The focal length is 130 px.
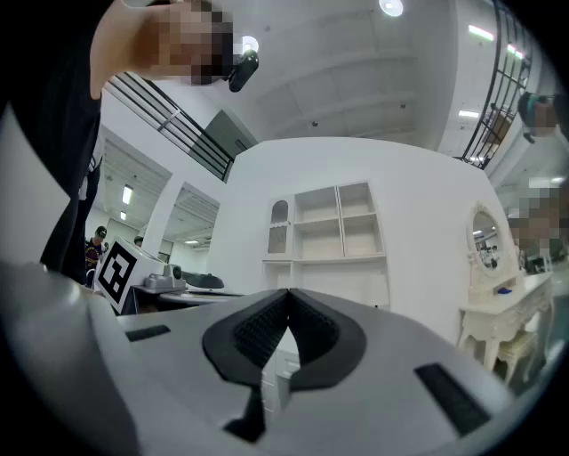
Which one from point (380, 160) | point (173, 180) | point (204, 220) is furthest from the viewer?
point (204, 220)

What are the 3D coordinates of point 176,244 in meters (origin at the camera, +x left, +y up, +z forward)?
(5.501, -0.948, 5.555)

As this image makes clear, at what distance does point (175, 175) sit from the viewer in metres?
1.747

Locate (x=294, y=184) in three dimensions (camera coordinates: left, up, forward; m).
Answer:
(-0.097, 0.528, 1.708)

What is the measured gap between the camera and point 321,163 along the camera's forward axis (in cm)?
164.0

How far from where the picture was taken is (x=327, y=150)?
1.688m

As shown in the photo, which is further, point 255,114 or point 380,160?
point 255,114

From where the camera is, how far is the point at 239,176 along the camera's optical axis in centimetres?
249.8

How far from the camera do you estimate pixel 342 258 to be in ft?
2.955

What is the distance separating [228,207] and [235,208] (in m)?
0.225

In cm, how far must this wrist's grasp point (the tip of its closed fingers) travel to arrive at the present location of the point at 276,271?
127.1

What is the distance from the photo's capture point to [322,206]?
54.70 inches

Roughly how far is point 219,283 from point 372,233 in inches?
64.30

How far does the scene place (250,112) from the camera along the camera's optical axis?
142.09 inches

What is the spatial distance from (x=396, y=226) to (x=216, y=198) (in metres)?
2.786

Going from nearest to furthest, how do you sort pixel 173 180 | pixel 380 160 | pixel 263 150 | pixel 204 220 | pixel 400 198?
pixel 400 198 → pixel 380 160 → pixel 173 180 → pixel 263 150 → pixel 204 220

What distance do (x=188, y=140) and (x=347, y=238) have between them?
3.534 metres

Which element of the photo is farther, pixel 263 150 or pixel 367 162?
pixel 263 150

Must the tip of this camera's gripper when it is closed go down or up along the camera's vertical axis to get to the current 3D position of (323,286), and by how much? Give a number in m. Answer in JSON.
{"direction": "down", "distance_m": 0.488}

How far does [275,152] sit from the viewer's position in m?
2.243

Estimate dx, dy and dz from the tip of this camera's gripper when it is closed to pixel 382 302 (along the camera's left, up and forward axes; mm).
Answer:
(-555, -389, 510)

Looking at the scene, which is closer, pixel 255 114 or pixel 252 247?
pixel 252 247

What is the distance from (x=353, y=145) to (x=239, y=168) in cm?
219.5

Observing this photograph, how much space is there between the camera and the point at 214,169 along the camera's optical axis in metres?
2.710

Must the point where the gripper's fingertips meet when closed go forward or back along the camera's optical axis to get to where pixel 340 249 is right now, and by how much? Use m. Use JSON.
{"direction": "forward", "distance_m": 1.056}

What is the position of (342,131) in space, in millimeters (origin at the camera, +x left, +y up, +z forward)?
(-1952, 3310, 3986)

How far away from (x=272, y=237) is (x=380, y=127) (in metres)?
5.249
